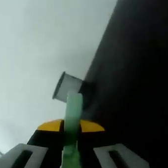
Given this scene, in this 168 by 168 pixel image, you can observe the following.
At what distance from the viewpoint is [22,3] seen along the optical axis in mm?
370

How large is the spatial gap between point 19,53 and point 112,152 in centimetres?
63.3

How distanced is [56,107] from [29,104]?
0.207 meters

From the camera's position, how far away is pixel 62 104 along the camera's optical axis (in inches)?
26.02

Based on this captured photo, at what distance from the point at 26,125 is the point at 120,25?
3.179 feet

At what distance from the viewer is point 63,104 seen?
2.168 feet

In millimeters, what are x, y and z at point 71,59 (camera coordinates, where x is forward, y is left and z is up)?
(525, 62, 128)

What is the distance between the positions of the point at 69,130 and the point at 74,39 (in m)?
0.471

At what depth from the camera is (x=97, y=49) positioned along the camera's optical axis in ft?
1.643

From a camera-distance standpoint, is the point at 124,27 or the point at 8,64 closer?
the point at 124,27

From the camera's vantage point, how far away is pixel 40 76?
0.572m

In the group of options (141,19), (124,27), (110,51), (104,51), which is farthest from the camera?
(104,51)

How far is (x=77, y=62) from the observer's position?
53.3 centimetres

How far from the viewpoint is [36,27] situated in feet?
1.460

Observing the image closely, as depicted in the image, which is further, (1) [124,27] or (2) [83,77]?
(2) [83,77]

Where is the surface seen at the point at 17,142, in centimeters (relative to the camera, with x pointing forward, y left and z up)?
(97.5, 79.5, -77.4)

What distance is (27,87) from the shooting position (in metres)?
0.606
